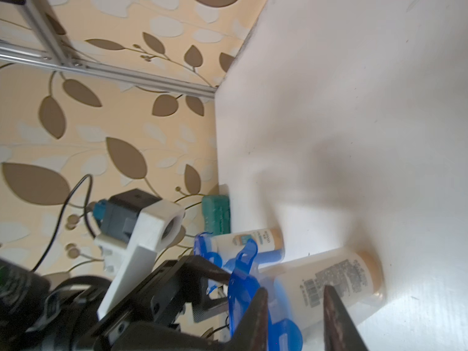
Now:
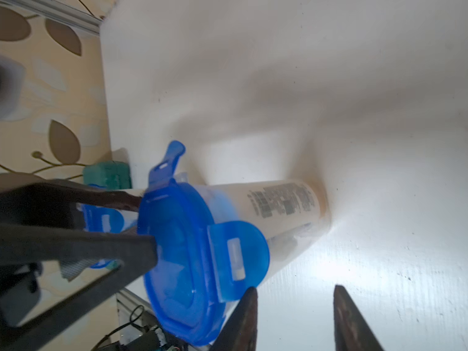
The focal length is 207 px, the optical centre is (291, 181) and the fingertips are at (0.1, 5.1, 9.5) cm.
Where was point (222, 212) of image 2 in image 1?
[280, 309]
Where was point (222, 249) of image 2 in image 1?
[275, 343]
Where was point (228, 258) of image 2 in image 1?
out of view
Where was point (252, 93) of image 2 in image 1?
[316, 161]
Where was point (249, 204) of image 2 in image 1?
[300, 296]
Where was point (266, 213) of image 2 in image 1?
[314, 302]
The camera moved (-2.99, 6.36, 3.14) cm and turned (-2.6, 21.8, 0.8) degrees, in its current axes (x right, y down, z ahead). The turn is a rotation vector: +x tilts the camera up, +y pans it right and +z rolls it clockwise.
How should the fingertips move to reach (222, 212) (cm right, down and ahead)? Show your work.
Match in image 1: (280, 309)
Lens distortion: small, but non-square pixels can throw off triangulation
Depth by eye: about 12.1 cm
Right of the camera = (x - centre x) * depth / focal length = (222 - 291) * 12.1 / 207 = -4.0 cm
Down from the camera = (y - centre y) * depth / focal length = (212 - 181) * 12.1 / 207 = 1.8 cm
From the fingertips = (right, down, depth) - fingertips = (-4.0, 1.8, 12.1) - (0.1, 5.1, 9.5) = (-4.1, -3.3, 2.6) cm
Between the fingers? no
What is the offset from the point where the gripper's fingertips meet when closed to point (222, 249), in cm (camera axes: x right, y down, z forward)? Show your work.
Match in image 1: (275, 343)
Lens distortion: small, but non-square pixels can throw off triangulation
Depth by eye: about 10.8 cm
Right of the camera: about -3.6 cm
Down from the camera: about 3.3 cm
From the fingertips = (right, down, depth) - fingertips = (-3.6, 3.3, 10.8) - (0.1, 5.1, 9.5) = (-3.7, -1.8, 1.3) cm
Between the fingers? no
